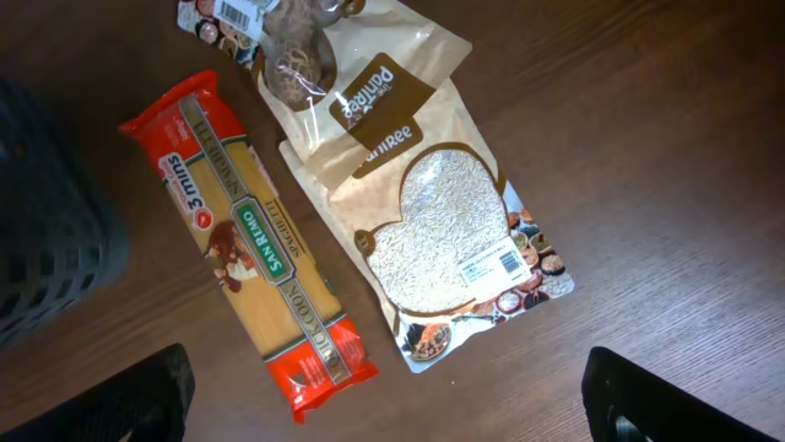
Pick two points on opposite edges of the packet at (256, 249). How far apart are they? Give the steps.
Actual size ≈ 29.8 cm
Edges: (164, 95), (340, 389)
Size in the image = sqrt((340 - 164)^2 + (389 - 95)^2) = 343 px
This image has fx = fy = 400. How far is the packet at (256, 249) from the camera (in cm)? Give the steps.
Distance = focal length * actual size / size in the image = 400 * 29.8 / 343 = 34.8 cm
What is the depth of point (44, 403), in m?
0.41
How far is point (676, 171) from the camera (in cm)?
32.6
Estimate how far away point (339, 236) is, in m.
0.35
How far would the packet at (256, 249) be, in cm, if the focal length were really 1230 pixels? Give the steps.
Distance = focal length * actual size / size in the image = 1230 * 29.8 / 343 = 106.9 cm
